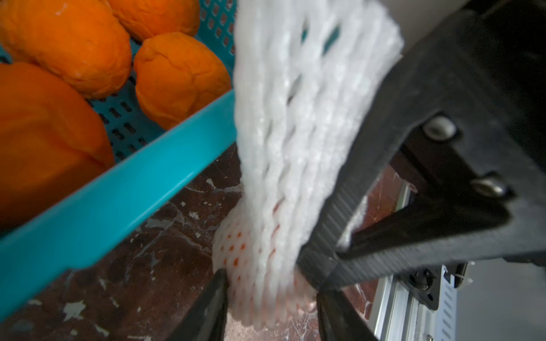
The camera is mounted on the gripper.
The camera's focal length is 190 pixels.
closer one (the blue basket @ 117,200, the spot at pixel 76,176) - The blue basket @ 117,200
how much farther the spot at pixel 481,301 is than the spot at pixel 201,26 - 3.7 inches
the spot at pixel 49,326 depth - 4.2 inches
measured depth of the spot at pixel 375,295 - 8.4 inches
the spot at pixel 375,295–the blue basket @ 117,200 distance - 10.1 inches
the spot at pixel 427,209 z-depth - 3.2 inches
